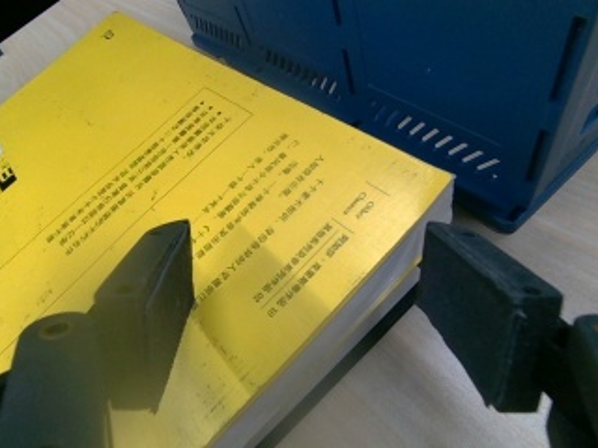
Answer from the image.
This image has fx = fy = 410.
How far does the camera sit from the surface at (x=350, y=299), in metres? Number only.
0.097
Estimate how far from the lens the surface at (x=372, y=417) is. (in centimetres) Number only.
13.6
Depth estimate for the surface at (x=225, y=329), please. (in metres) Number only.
0.092
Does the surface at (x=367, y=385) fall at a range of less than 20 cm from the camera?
Yep.
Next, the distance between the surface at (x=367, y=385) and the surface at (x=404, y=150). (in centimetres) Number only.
10.1
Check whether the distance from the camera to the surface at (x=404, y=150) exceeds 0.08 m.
Yep.
